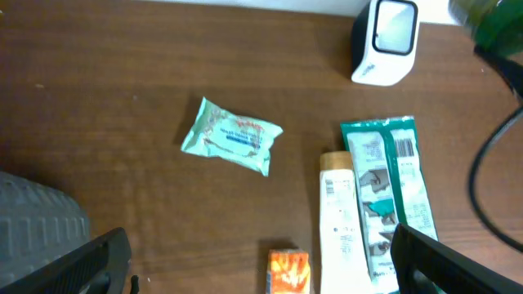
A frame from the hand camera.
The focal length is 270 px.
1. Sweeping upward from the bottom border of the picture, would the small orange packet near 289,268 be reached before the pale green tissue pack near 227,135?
yes
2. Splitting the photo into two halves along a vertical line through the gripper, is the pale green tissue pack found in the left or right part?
left
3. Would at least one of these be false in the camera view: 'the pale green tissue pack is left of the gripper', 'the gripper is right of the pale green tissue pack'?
no
